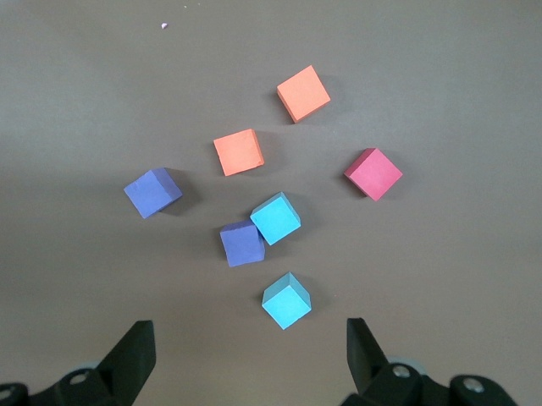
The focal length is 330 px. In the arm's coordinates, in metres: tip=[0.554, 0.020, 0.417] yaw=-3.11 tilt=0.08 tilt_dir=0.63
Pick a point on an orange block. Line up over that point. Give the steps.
Orange block: at (303, 95)
Where the gripper would land: (279, 204)
Offset right in the picture ≈ 0.037 m
Offset up in the picture ≈ 0.166 m
Picture right, in the arm's axes = (cos(yaw), sin(yaw)) = (cos(-3.11), sin(-3.11)) = (-1.000, -0.032)
Picture up, in the arm's axes = (-sin(yaw), cos(yaw)) = (0.032, -1.000)
Move = offset right · picture right + offset up · picture up = 0.037 · (-1.000, -0.032) + 0.166 · (0.032, -1.000) = (-0.032, -0.167) m
Goal = tip + move = (0.554, 0.020) + (-0.032, -0.167) = (0.522, -0.147) m
Distance to move = √((-0.032)² + (-0.167)²) = 0.170 m
Already lined up (within 0.02 m)? 0.170 ≥ 0.02, so no
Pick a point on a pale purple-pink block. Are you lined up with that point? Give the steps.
Pale purple-pink block: at (371, 172)
Where the gripper would land: (279, 204)
Offset right in the picture ≈ 0.141 m
Offset up in the picture ≈ 0.049 m
Picture right, in the arm's axes = (cos(yaw), sin(yaw)) = (cos(-3.11), sin(-3.11)) = (-1.000, -0.032)
Picture up, in the arm's axes = (-sin(yaw), cos(yaw)) = (0.032, -1.000)
Move = offset right · picture right + offset up · picture up = 0.141 · (-1.000, -0.032) + 0.049 · (0.032, -1.000) = (-0.139, -0.054) m
Goal = tip + move = (0.554, 0.020) + (-0.139, -0.054) = (0.415, -0.034) m
Distance to move = √((-0.139)² + (-0.054)²) = 0.149 m
Lined up (within 0.02 m)? 0.149 ≥ 0.02, so no
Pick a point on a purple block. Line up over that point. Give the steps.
Purple block: at (241, 237)
Where the gripper would land: (279, 204)
Offset right in the picture ≈ -0.063 m
Offset up in the picture ≈ -0.054 m
Picture right, in the arm's axes = (cos(yaw), sin(yaw)) = (cos(-3.11), sin(-3.11)) = (-1.000, -0.032)
Picture up, in the arm's axes = (-sin(yaw), cos(yaw)) = (0.032, -1.000)
Move = offset right · picture right + offset up · picture up = -0.063 · (-1.000, -0.032) + (-0.054) · (0.032, -1.000) = (0.061, 0.056) m
Goal = tip + move = (0.554, 0.020) + (0.061, 0.056) = (0.615, 0.076) m
Distance to move = √(0.061² + 0.056²) = 0.083 m
Already lined up (within 0.02 m)? 0.083 ≥ 0.02, so no
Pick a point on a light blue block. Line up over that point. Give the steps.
Light blue block: at (286, 300)
Where the gripper would land: (279, 204)
Offset right in the picture ≈ 0.009 m
Offset up in the picture ≈ -0.164 m
Picture right, in the arm's axes = (cos(yaw), sin(yaw)) = (cos(-3.11), sin(-3.11)) = (-1.000, -0.032)
Picture up, in the arm's axes = (-sin(yaw), cos(yaw)) = (0.032, -1.000)
Move = offset right · picture right + offset up · picture up = 0.009 · (-1.000, -0.032) + (-0.164) · (0.032, -1.000) = (-0.014, 0.164) m
Goal = tip + move = (0.554, 0.020) + (-0.014, 0.164) = (0.540, 0.184) m
Distance to move = √((-0.014)² + 0.164²) = 0.165 m
Already lined up (within 0.02 m)? 0.165 ≥ 0.02, so no
